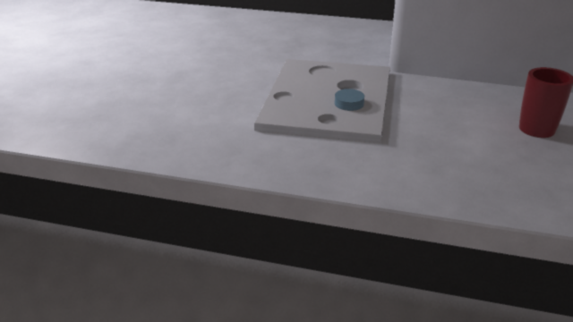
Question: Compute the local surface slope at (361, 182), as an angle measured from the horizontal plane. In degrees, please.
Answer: 0

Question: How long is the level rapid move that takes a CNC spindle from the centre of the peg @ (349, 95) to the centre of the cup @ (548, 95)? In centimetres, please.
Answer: 21

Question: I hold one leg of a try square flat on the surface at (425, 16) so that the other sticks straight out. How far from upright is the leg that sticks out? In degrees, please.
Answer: 90

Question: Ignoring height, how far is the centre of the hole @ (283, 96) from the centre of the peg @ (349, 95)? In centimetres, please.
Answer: 8

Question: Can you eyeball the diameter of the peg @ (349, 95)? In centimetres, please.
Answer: 3

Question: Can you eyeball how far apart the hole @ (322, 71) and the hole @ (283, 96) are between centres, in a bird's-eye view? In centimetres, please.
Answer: 9

